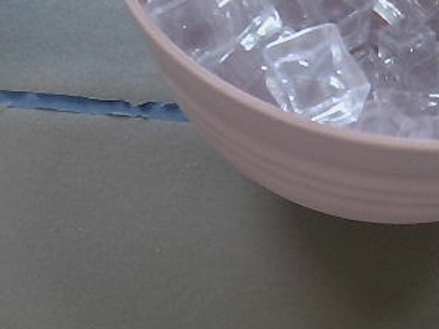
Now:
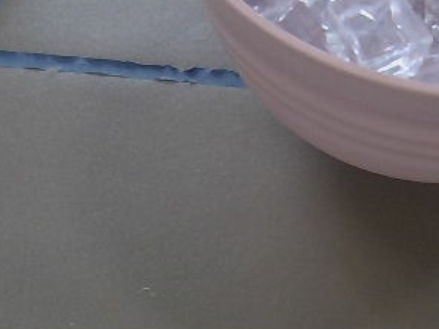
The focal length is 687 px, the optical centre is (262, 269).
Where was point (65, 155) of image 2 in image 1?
[13, 194]
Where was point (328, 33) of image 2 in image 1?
[268, 77]
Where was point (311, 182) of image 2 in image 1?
[265, 219]
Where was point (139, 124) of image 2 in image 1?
[90, 161]
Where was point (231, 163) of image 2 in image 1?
[184, 200]
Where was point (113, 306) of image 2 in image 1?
out of view
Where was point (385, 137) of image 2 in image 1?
[328, 183]
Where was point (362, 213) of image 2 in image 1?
[317, 251]
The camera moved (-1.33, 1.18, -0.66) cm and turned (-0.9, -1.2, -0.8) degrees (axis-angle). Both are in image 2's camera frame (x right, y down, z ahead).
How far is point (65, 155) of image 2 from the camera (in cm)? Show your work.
In image 1: (13, 194)
Lens distortion: small
Without the rotation = (13, 194) rotated by (0.9, 1.2, 0.8) degrees = (30, 180)
Shift in x = 30 - 65 = -35 px
Pixels from centre = 30 - 262 = -232 px
Depth = (focal length * move right - pixels from centre * move ahead) / shift = (687 * (-1.33) - (-232) * (-0.66)) / (-35) = (-913.71 - 153.12) / (-35) = -1066.83 / (-35) = 30.5 cm
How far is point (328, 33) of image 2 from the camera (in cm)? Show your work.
In image 1: (268, 77)
Lens distortion: small
Without the rotation = (268, 77) rotated by (0.9, 1.2, 0.8) degrees = (285, 65)
Shift in x = 285 - 328 = -43 px
Pixels from centre = 285 - 262 = 23 px
Depth = (focal length * move right - pixels from centre * move ahead) / shift = (687 * (-1.33) - 23 * (-0.66)) / (-43) = (-913.71 - (-15.18)) / (-43) = -898.53 / (-43) = 20.9 cm
